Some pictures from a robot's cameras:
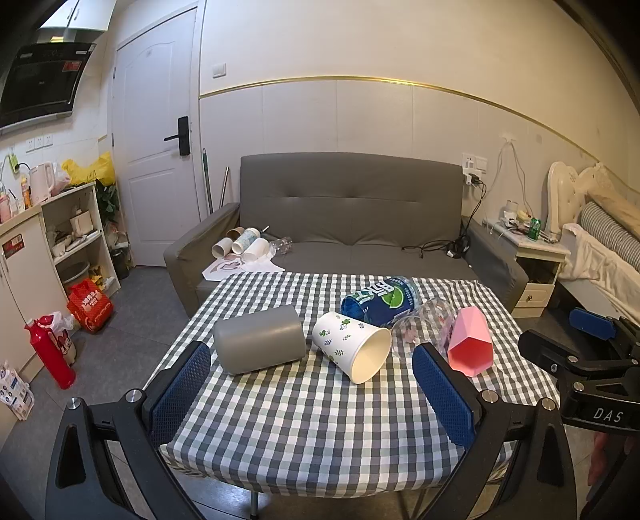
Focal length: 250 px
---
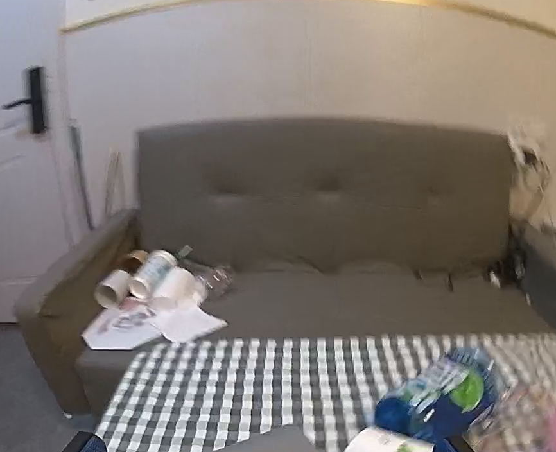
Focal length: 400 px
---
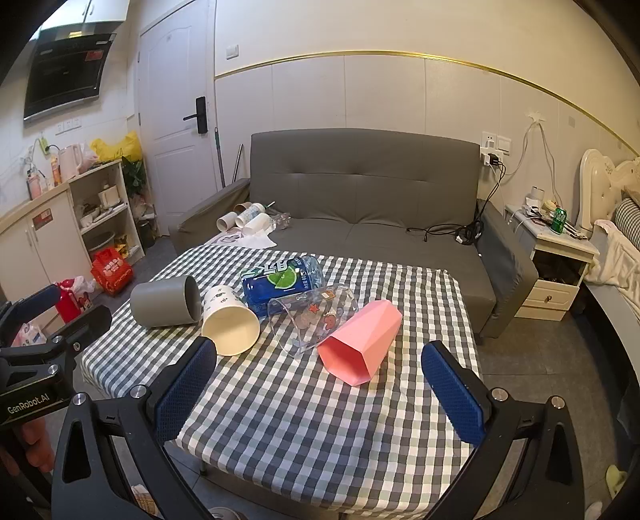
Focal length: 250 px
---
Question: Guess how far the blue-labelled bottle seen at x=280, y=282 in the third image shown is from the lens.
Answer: roughly 32.2 cm

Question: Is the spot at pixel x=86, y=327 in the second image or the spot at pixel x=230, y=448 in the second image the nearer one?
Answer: the spot at pixel x=230, y=448 in the second image

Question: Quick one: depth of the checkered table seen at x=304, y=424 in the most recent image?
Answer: roughly 20.9 cm

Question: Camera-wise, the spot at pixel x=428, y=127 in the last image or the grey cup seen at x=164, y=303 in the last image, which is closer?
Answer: the grey cup seen at x=164, y=303 in the last image

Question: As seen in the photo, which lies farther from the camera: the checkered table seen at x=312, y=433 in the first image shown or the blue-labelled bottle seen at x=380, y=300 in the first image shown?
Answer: the blue-labelled bottle

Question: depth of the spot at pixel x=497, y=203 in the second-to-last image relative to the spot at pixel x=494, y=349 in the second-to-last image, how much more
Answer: roughly 71.1 cm

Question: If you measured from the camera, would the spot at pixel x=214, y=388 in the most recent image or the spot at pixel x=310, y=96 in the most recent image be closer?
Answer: the spot at pixel x=214, y=388 in the most recent image

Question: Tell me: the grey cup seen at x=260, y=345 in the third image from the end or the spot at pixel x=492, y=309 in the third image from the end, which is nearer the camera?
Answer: the grey cup seen at x=260, y=345 in the third image from the end

